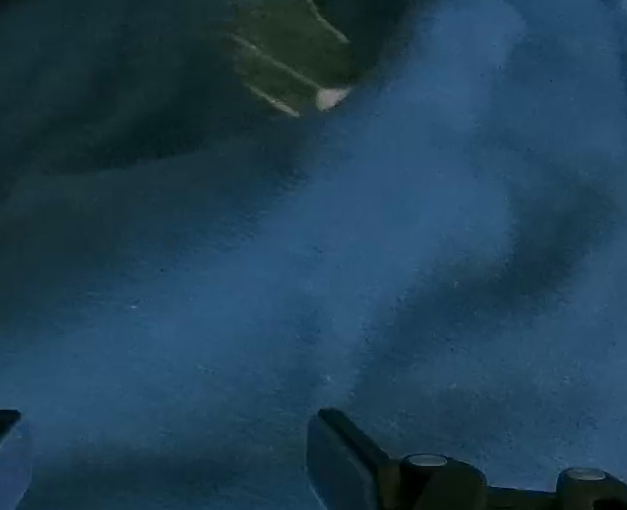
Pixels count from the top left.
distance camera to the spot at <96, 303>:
9.1 inches
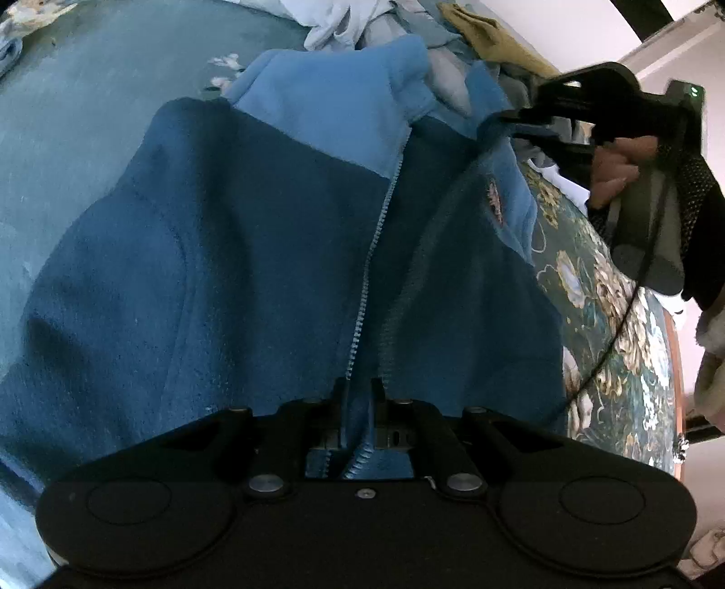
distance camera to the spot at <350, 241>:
8.8 inches
